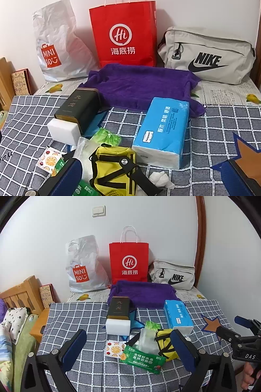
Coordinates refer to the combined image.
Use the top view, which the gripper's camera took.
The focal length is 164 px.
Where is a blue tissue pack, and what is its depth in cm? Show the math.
Location: (164, 131)
Edge pixels: (138, 131), (185, 135)
Size in the image = √((185 − 138)² + (135 − 131)²) = 47 px
True size ≈ 9.0 cm
Depth = focal length × true size / size in the image = 164 × 9.0 / 47 = 31.4 cm
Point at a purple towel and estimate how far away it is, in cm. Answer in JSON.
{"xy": [143, 86], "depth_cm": 54.2}
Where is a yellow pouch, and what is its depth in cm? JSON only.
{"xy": [114, 176], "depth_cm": 26.9}
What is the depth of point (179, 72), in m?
0.56
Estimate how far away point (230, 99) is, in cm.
47.8
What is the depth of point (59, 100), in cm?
48.1
